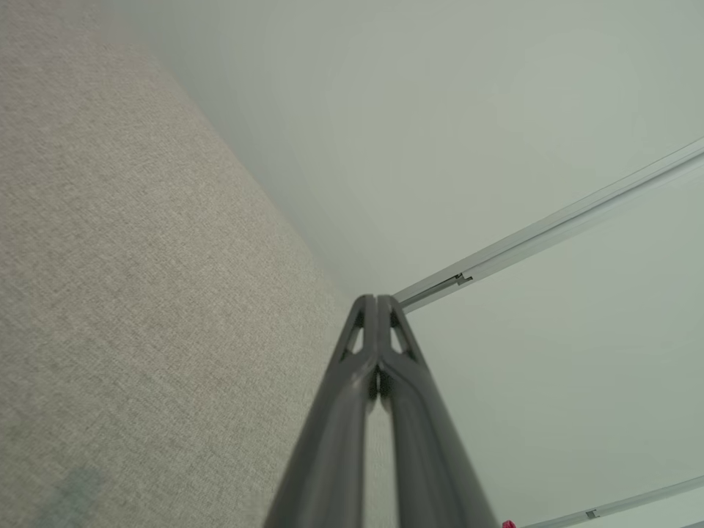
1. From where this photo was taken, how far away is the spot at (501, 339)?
The depth is 32.2 in.
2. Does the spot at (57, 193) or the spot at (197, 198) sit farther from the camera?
The spot at (197, 198).
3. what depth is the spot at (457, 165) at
That's 25.1 in.
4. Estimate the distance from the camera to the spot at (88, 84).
I'd estimate 10.3 in.
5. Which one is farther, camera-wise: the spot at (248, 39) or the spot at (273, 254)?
It would be the spot at (248, 39).
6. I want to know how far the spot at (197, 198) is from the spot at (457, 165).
18.9 in or so.
